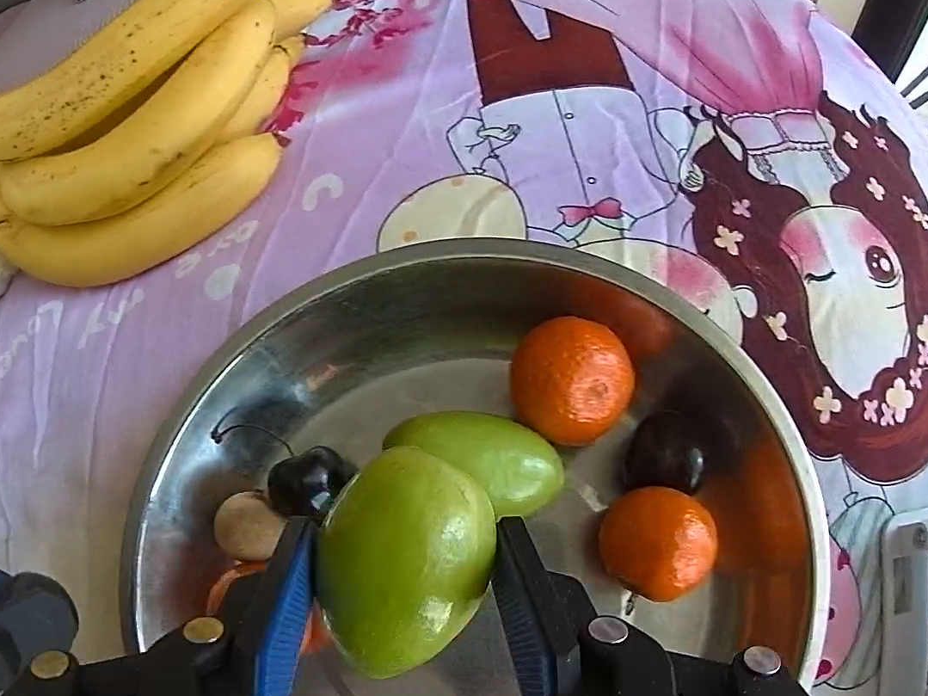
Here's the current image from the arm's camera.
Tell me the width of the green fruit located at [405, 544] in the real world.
3.7 cm
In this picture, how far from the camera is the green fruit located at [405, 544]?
10.0 cm
